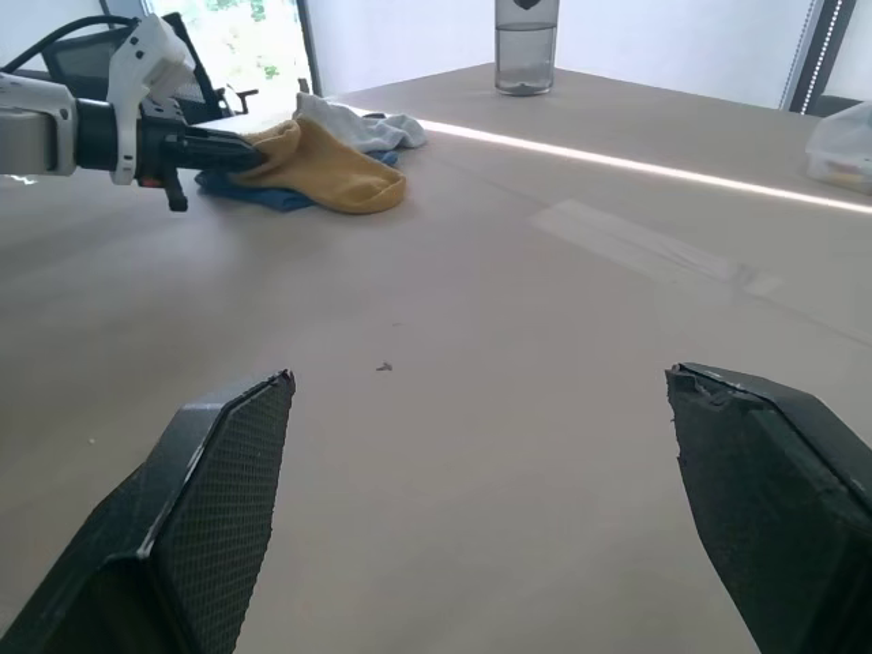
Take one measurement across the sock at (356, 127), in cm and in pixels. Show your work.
Actual span ≈ 14.1 cm
Endpoints: (294, 114), (425, 142)
Span in pixels = sqrt((425 - 294)^2 + (142 - 114)^2) = 134 px
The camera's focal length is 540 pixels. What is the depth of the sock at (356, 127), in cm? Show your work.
Depth = focal length * actual span / span in pixels = 540 * 14.1 / 134 = 56.8 cm
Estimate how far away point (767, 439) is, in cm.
6.8
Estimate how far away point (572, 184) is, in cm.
46.9
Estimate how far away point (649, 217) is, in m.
0.407
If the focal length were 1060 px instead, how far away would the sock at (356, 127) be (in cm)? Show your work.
Depth = focal length * actual span / span in pixels = 1060 * 14.1 / 134 = 111.5 cm
